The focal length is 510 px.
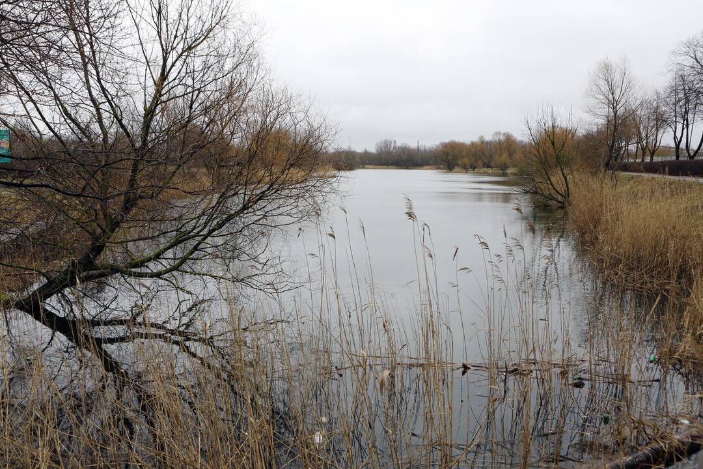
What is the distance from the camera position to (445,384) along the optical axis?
381cm

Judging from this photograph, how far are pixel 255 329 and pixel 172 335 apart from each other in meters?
1.84

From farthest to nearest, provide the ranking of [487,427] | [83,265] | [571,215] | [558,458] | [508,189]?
[508,189], [571,215], [83,265], [487,427], [558,458]

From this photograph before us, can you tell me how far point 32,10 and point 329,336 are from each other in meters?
3.14

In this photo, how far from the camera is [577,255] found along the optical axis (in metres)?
9.60

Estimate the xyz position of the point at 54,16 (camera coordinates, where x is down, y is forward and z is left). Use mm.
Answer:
(-1334, 3152, 1820)

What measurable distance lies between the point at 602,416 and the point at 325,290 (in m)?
4.00

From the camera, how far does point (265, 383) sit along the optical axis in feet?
10.3

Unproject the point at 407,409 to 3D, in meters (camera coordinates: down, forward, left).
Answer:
(1.26, 3.71, -0.40)

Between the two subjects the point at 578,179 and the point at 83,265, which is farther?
the point at 578,179

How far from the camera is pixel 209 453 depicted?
2.58 meters

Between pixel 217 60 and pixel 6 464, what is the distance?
505 centimetres

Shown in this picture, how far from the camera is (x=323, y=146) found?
8.62m

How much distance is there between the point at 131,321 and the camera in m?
3.79

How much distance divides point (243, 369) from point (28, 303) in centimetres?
415

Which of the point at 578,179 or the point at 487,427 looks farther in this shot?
the point at 578,179

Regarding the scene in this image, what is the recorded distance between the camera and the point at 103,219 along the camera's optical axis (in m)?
5.77

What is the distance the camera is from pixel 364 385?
10.6ft

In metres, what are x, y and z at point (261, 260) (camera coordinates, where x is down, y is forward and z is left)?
(0.43, 8.32, 1.45)

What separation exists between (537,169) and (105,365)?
16.2 m

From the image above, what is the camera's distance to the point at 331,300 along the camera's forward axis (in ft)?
21.4

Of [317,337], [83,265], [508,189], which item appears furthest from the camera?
[508,189]

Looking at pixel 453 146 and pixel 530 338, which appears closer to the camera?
pixel 530 338
